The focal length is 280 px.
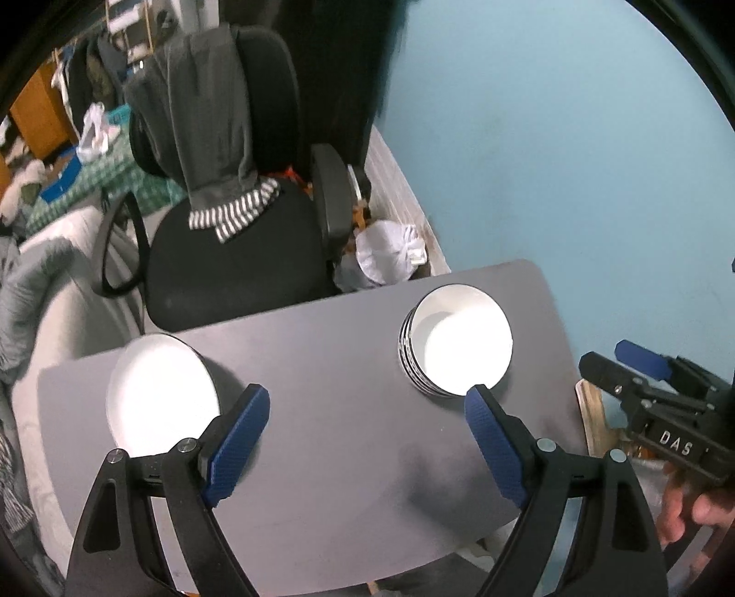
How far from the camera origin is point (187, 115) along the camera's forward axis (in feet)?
1.406

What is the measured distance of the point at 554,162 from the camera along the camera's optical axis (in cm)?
31.4

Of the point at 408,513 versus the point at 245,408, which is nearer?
the point at 245,408

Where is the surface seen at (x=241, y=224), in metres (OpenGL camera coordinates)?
(-0.305, 0.209, -0.614)

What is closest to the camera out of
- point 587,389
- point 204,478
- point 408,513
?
point 204,478

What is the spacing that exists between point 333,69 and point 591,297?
2.929 feet

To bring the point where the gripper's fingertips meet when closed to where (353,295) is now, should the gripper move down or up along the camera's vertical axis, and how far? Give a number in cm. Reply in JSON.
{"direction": "up", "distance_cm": 5.4}

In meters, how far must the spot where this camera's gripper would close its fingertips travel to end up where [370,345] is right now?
0.211

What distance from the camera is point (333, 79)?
2.156 feet

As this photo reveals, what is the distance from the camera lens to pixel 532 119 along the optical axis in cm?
31.3

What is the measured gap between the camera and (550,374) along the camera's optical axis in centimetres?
36.0

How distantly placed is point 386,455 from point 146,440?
30.5 centimetres

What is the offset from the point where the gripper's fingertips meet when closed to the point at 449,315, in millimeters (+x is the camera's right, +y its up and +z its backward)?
(96, 30, -190)

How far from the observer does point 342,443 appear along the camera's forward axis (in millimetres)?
298

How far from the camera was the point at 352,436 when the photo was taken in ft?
0.991

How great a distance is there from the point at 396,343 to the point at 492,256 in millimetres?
335

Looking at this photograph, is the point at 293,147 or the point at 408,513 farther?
the point at 293,147

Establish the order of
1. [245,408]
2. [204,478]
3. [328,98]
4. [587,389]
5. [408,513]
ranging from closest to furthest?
1. [204,478]
2. [245,408]
3. [408,513]
4. [587,389]
5. [328,98]

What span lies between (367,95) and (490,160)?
59.3 centimetres

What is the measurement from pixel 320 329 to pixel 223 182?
55.2 cm

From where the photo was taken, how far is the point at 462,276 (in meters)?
0.393

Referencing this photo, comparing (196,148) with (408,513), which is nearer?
(408,513)

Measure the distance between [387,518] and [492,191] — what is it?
0.569 m

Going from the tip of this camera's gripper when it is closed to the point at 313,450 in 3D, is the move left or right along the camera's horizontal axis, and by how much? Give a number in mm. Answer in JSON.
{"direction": "left", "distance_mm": 62}

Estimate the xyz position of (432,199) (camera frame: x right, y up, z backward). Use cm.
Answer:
(17.7, 29.8, -70.1)

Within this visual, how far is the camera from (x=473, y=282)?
0.391 meters

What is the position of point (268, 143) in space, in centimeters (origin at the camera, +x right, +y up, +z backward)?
(-24.5, 41.5, -57.7)
